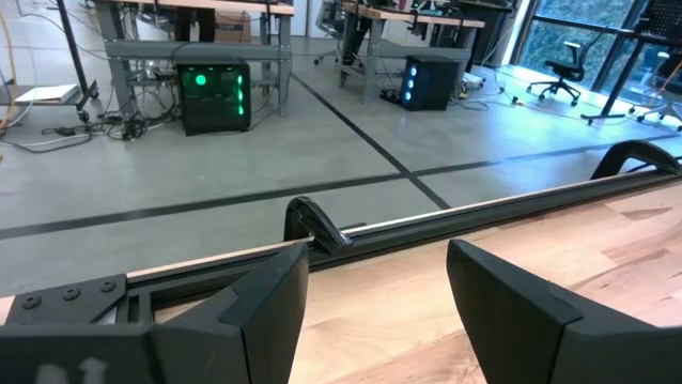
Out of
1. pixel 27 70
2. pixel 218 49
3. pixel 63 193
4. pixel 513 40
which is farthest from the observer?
pixel 513 40

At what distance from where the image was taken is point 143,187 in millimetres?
1823

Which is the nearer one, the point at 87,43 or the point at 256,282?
the point at 256,282

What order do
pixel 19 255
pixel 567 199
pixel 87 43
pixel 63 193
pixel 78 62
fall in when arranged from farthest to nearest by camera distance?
pixel 87 43 → pixel 78 62 → pixel 63 193 → pixel 19 255 → pixel 567 199

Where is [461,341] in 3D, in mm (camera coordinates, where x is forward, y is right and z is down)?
(264, 93, 116)

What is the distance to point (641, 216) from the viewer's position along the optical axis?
45.7 centimetres

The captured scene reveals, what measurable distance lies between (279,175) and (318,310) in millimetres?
1811

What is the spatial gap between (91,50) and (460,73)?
3.465 metres

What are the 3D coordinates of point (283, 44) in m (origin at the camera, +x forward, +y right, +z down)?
(2.583, -0.426, -1.098)

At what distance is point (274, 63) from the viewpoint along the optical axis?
2.952 metres

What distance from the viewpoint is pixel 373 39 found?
307.6 centimetres

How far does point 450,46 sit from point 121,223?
3242mm

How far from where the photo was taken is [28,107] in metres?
2.407

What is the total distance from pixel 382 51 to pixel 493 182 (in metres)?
1.637

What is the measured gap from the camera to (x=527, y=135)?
3031mm

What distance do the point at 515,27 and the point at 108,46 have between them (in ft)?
16.272

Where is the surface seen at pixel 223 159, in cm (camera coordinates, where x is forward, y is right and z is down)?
(215.4, -72.7, -19.9)

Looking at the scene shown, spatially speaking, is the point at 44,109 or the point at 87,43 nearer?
the point at 44,109

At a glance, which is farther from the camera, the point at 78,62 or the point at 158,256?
the point at 78,62

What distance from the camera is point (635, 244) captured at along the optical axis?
39.9cm

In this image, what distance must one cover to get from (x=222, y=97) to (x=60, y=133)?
3.392 feet

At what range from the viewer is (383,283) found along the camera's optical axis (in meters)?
0.307

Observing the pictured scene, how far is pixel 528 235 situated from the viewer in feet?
1.280
